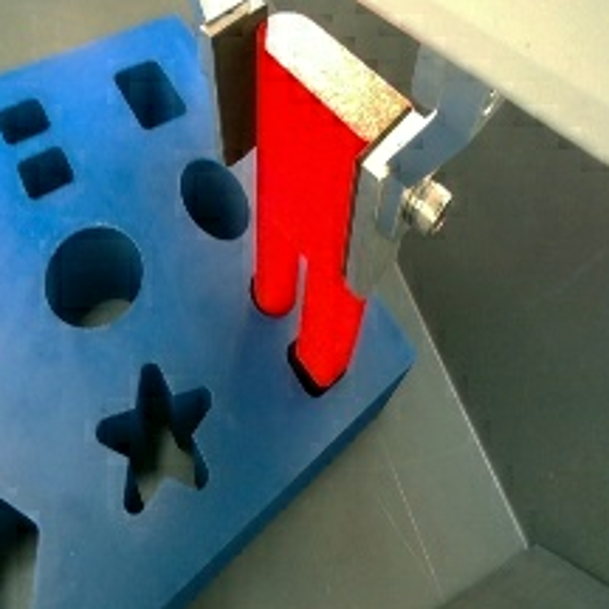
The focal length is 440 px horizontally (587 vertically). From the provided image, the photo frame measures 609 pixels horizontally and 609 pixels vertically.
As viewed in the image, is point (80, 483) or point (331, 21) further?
point (331, 21)

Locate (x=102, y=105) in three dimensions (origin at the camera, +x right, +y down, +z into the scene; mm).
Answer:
(-114, -84, 239)

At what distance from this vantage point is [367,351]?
0.208 meters

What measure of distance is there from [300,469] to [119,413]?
75mm

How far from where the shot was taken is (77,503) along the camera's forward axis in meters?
0.158

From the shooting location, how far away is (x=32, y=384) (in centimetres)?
17.1

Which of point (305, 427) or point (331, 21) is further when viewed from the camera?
point (331, 21)

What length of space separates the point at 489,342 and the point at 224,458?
0.511 feet

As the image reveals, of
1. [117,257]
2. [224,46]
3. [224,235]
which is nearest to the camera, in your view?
[224,46]

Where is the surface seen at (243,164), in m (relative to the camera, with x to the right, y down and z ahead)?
(-0.034, -0.058, 0.240)

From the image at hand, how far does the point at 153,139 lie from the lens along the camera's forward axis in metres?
0.236

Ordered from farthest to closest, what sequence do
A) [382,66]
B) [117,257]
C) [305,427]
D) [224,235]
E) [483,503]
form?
[382,66] → [224,235] → [483,503] → [117,257] → [305,427]

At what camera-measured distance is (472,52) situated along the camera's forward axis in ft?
0.236

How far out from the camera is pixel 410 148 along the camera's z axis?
0.103 metres

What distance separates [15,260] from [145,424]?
0.266ft

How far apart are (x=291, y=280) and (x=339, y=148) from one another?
0.079 m

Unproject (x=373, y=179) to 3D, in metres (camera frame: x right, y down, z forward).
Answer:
(0.016, -0.023, 0.106)

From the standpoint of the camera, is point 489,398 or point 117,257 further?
point 489,398

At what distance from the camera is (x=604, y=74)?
0.063 meters

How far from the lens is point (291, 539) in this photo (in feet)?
0.706

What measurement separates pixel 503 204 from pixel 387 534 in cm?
14.2

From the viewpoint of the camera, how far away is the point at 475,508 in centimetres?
24.0

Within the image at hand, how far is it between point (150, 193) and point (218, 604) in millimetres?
151
